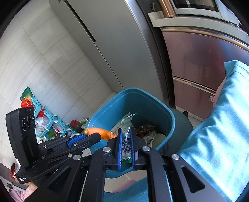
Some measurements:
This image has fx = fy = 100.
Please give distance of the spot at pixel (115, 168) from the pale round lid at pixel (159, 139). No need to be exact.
22 centimetres
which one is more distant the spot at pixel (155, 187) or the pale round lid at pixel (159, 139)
the pale round lid at pixel (159, 139)
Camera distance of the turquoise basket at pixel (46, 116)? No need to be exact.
79 centimetres
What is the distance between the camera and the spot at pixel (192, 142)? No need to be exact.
9 centimetres
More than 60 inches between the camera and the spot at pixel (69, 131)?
nope
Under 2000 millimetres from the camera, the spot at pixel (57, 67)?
yep
